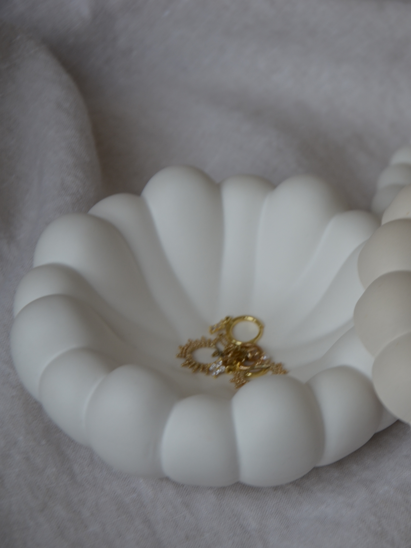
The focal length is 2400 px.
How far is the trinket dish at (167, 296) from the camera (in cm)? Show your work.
Opposite edges: (13, 358), (371, 358)
Real size: about 10.7 cm
Size in pixels = 371 - 13 = 358 px
Distance = focal length * real size / size in pixels = 2400 * 10.7 / 358 = 71.7 cm
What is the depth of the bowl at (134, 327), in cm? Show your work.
Opposite edges: (13, 358), (372, 358)
Real size: about 10.8 cm
Size in pixels = 372 - 13 = 359 px
Distance = focal length * real size / size in pixels = 2400 * 10.8 / 359 = 72.2 cm
